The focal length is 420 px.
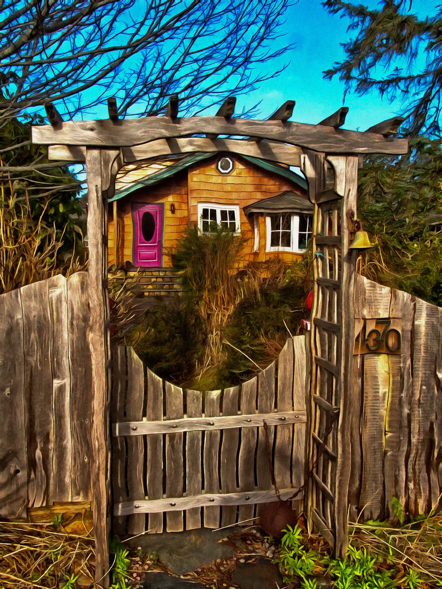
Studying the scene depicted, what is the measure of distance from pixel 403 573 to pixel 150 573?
1.89m

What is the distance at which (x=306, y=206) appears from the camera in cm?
1295

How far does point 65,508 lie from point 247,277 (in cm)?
387

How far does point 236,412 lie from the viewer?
3537mm

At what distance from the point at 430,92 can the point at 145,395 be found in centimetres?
826

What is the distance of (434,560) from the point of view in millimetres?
3275

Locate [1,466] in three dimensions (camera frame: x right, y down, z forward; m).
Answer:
(-1.66, 1.30, 3.21)

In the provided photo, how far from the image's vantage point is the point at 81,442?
10.7 feet

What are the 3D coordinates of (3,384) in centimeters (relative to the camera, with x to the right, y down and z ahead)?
(-162, 67, 315)

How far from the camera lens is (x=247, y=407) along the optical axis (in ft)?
11.6

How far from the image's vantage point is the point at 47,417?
3225 mm

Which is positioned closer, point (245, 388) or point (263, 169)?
point (245, 388)

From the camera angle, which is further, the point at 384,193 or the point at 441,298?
the point at 384,193

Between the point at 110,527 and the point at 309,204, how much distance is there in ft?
37.5

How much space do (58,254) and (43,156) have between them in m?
1.21

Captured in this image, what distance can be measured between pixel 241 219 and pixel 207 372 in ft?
27.5

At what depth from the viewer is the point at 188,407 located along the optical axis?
3438mm

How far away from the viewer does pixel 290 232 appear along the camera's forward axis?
13.4 m

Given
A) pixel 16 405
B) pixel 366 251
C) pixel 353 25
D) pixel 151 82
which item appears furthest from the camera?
pixel 353 25

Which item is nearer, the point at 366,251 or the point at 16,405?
the point at 16,405

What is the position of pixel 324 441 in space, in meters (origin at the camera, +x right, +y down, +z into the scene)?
(0.79, 1.11, 3.22)

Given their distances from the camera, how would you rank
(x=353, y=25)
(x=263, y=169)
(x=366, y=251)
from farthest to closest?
(x=263, y=169) → (x=353, y=25) → (x=366, y=251)

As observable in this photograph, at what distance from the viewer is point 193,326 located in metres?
5.98
